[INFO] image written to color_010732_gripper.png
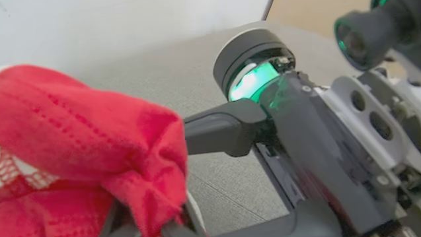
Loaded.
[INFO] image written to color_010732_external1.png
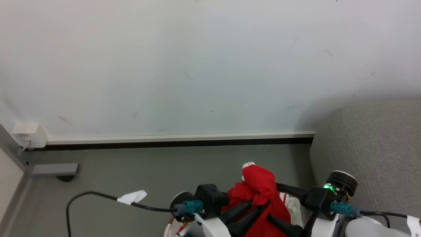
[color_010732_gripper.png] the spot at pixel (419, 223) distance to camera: 13cm
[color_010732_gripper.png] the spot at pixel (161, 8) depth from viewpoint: 95cm
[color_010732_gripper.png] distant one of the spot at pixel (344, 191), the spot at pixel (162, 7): the spot at pixel (162, 7)
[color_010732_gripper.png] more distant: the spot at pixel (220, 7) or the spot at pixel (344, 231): the spot at pixel (220, 7)
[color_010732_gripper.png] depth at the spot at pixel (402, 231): 13cm
